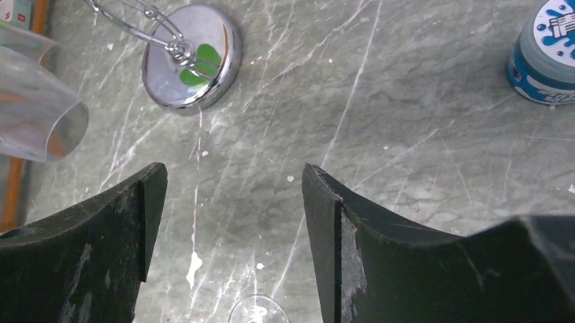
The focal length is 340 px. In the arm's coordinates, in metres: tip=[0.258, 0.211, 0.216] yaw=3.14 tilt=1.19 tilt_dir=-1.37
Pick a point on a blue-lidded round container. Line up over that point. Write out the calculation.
Blue-lidded round container: pixel (541, 62)
Going straight down, the gripper lands at: (341, 204)
Gap right in the picture ≈ 0.153 m
Gap up in the picture ≈ 0.083 m
Picture right, in the arm's axes = (cos(yaw), sin(yaw)) = (cos(3.14), sin(3.14)) = (-1.000, 0.002)
Picture up, in the arm's axes = (-sin(yaw), cos(yaw)) = (-0.002, -1.000)
Move = gap right · picture right + gap up · picture up = 0.153 · (-1.000, 0.002) + 0.083 · (-0.002, -1.000) = (-0.153, -0.083) m
Target = tip + move = (0.258, 0.211) + (-0.153, -0.083) = (0.105, 0.128) m
Distance to move = √((-0.153)² + (-0.083)²) = 0.174 m
Lined up to begin with (within 0.02 m)? 0.174 ≥ 0.02, so no
